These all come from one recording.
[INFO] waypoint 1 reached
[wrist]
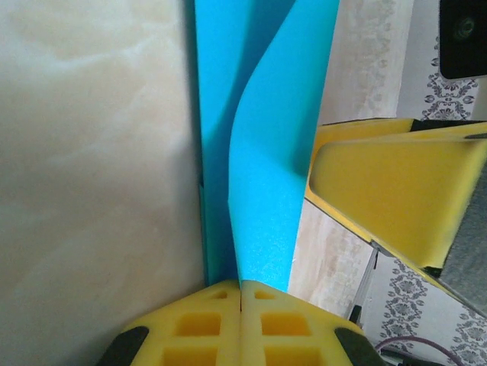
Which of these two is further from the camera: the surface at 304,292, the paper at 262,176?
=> The surface at 304,292
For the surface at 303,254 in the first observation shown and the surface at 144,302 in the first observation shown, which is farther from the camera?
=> The surface at 303,254 in the first observation shown
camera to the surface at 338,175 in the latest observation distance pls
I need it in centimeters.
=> 8.5 centimetres
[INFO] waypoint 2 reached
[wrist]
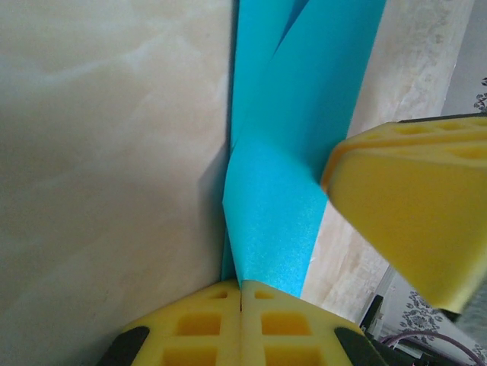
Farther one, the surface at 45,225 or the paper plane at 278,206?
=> The paper plane at 278,206
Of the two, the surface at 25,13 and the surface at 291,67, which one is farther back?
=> The surface at 291,67
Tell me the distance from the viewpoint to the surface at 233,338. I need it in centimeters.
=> 6.0 centimetres
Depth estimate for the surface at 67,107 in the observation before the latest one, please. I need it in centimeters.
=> 4.8 centimetres
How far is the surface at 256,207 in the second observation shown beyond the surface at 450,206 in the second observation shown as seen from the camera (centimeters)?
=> 2.3 centimetres
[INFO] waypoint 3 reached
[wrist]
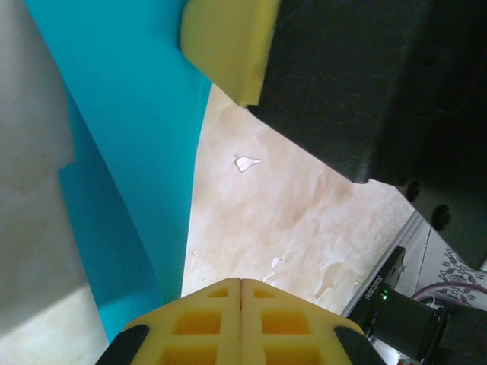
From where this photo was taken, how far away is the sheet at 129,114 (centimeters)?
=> 8.8 centimetres
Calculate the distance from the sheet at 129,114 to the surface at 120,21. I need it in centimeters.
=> 2.4 centimetres
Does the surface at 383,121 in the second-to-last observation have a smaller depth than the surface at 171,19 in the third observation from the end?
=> Nope
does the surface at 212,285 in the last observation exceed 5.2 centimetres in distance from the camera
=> Yep
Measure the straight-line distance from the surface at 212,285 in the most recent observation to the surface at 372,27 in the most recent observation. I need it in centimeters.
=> 7.5 centimetres
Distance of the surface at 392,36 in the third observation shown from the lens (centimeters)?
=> 6.3 centimetres
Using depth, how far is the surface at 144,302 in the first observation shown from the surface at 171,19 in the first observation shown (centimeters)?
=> 6.4 centimetres
